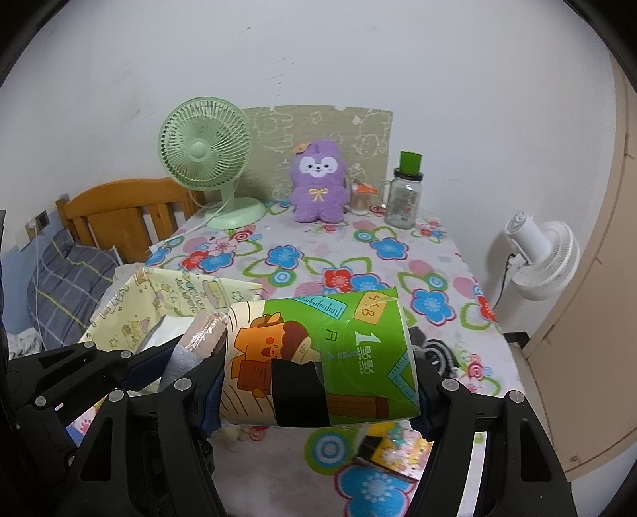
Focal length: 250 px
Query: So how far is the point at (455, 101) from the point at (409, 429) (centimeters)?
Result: Roughly 74.1 cm in a straight line.
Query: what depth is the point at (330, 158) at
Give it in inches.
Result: Somewhere near 22.2 in.
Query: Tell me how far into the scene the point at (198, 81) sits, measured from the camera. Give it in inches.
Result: The depth is 18.9 in.
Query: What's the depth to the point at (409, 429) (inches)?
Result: Close to 7.8 in.
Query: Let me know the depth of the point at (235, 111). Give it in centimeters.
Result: Maybe 38.5 cm.
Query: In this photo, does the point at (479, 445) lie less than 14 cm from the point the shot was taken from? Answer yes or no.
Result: No
